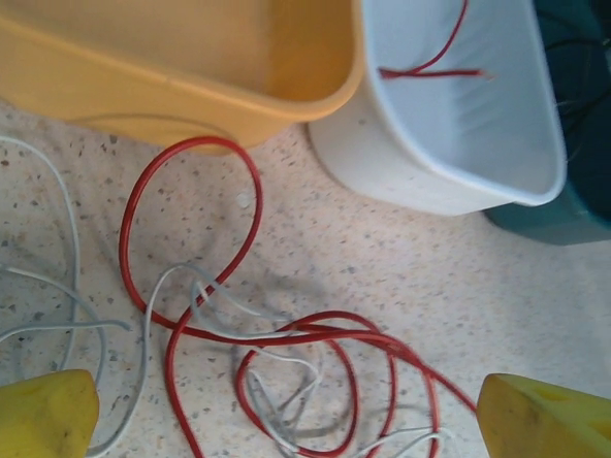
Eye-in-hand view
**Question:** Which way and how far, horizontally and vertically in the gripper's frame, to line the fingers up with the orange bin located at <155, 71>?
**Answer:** left by 0.038 metres, then up by 0.066 metres

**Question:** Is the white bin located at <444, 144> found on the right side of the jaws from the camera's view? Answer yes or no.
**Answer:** yes

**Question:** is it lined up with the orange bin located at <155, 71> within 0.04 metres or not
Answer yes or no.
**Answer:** no

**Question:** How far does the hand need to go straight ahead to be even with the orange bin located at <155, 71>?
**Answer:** 0.055 metres

